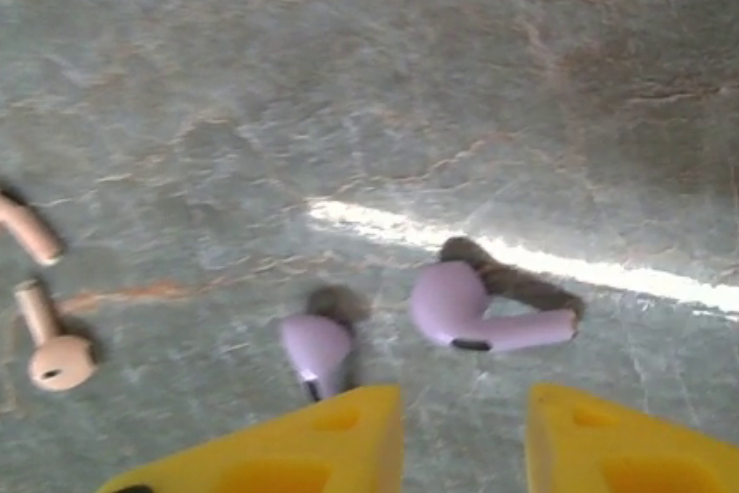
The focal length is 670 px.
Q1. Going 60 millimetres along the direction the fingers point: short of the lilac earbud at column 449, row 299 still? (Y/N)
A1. N

